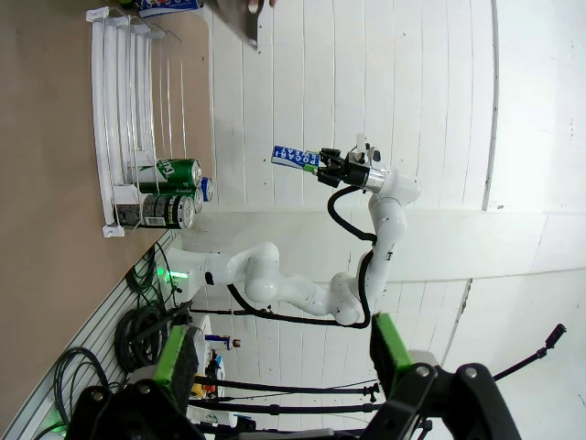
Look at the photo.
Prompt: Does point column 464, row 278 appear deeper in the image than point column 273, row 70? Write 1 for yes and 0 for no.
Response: 1

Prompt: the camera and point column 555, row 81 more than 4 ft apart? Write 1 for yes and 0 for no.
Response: 1

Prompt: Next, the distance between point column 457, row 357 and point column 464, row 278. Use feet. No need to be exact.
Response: around 3 ft

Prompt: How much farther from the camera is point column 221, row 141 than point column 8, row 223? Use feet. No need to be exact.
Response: around 6 ft

